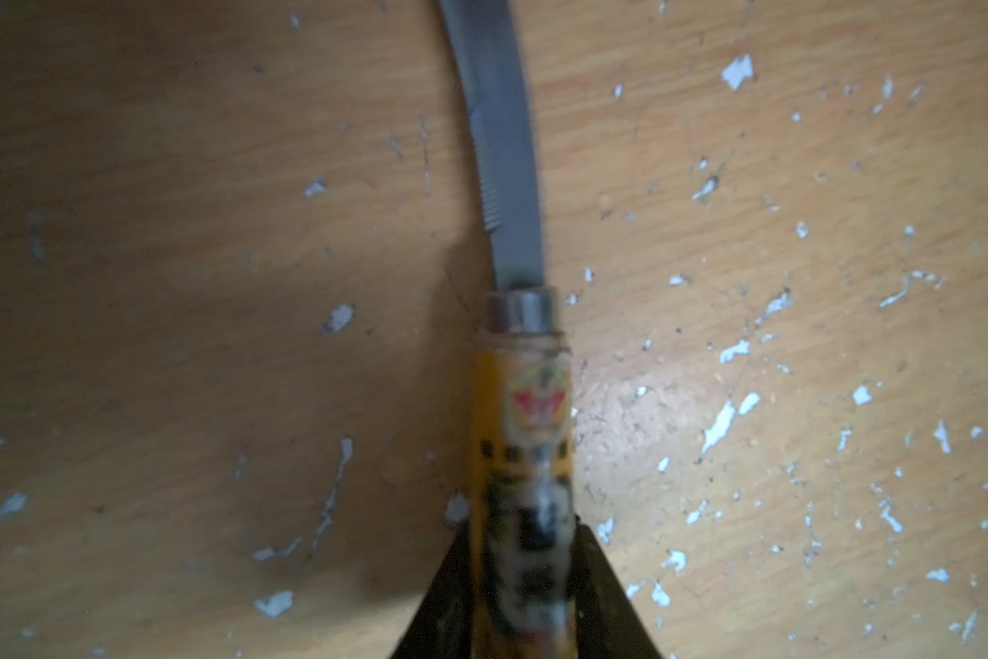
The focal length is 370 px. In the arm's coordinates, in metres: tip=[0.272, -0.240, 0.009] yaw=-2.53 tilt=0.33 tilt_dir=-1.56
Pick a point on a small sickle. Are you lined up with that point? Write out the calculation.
Small sickle: pixel (518, 399)
Going straight down, the gripper lands at: (517, 543)
Gap right in the picture ≈ -0.003 m
Gap up in the picture ≈ 0.043 m
Picture right, in the arm's axes = (cos(yaw), sin(yaw)) = (cos(-2.53), sin(-2.53)) = (-0.819, -0.574)
Picture up, in the arm's axes = (-sin(yaw), cos(yaw)) = (0.574, -0.819)
Move = gap right × picture right + gap up × picture up = -0.003 × (-0.819, -0.574) + 0.043 × (0.574, -0.819) = (0.027, -0.033) m
Target = tip + move = (0.272, -0.240) + (0.027, -0.033) = (0.299, -0.273) m
Distance to move = √(0.027² + (-0.033)²) = 0.043 m
Lined up (within 0.02 m)? 0.043 ≥ 0.02, so no
